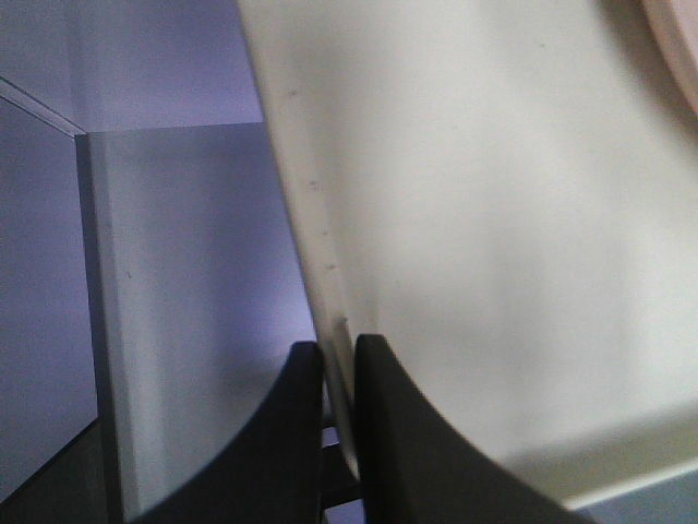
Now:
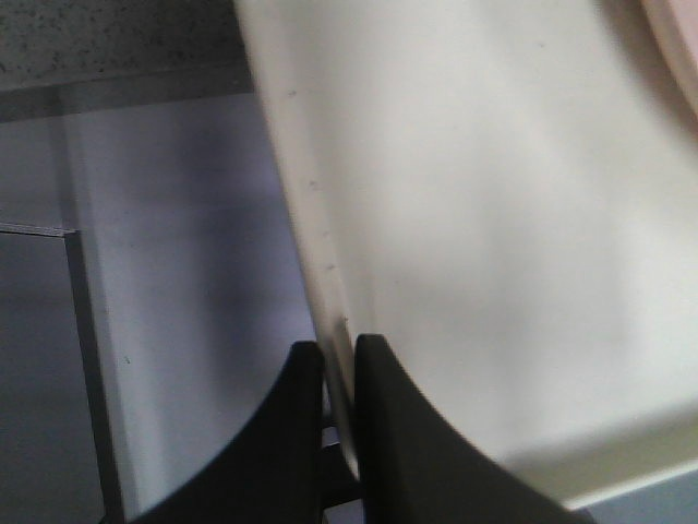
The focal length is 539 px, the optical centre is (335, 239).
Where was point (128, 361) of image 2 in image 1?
[130, 272]
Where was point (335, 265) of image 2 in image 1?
moved
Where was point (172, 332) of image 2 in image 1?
[175, 247]
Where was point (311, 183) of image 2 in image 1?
moved
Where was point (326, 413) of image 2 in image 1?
on the gripper
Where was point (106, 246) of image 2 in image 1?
[116, 158]
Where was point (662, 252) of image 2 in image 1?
out of view
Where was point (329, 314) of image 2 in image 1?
moved
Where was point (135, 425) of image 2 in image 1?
[133, 334]
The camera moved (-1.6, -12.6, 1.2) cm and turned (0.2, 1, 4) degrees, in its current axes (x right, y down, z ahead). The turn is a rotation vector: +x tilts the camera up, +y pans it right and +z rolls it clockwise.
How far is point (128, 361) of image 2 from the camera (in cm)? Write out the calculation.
In image 1: (130, 272)
Lens distortion: small
With the camera's turn undone = (130, 272) rotated by (-0.2, -1, -4) degrees = (122, 289)
Parallax in y = 289 - 361 = -72 px
Pixels from centre = 289 - 239 = 50 px
Depth = (focal length * move down - pixels from centre * move ahead) / parallax = (539 * (-12.6) - 50 * 1.2) / (-72) = (-6791.4 - 60) / (-72) = -6851.4 / (-72) = 95.2 cm
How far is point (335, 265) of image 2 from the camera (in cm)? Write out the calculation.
In image 1: it moved, so can't triangulate
Depth: about 12.2 cm
